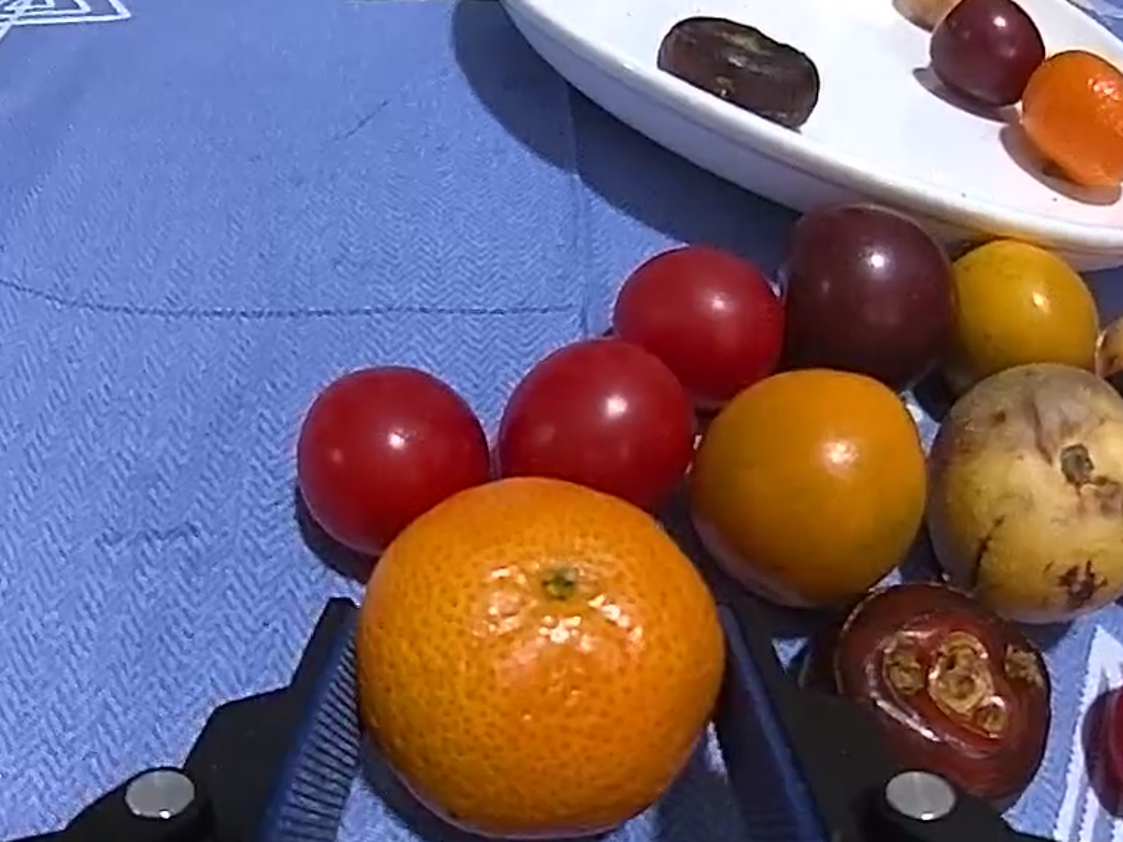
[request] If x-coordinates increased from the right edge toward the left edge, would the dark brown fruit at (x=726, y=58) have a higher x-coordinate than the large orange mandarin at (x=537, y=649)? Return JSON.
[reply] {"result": "no"}
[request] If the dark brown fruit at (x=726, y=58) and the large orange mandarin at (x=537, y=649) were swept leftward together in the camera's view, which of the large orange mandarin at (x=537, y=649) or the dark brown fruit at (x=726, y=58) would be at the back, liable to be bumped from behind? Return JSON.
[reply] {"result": "the dark brown fruit"}
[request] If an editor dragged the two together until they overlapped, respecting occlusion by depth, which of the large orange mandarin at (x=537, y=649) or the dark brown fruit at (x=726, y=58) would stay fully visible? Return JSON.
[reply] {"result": "the large orange mandarin"}
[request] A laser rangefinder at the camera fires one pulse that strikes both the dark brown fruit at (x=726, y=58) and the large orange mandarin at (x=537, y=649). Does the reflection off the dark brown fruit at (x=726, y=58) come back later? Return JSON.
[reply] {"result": "yes"}
